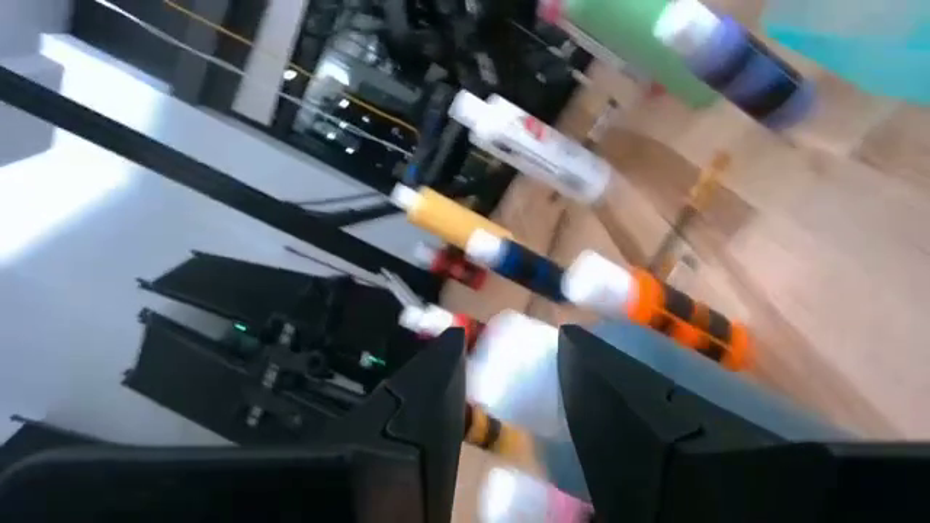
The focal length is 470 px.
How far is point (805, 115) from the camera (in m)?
0.28
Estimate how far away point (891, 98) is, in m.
0.23
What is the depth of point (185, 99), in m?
3.22
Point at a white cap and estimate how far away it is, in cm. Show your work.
Position in the image: (596, 281)
Edge pixels: (565, 270), (628, 294)
Span in the image = √((628 - 565)² + (294 - 270)²) = 67 px
True span ≈ 3.3 cm
Depth = focal length · true span / span in the image = 470 · 3.3 / 67 = 23.1 cm
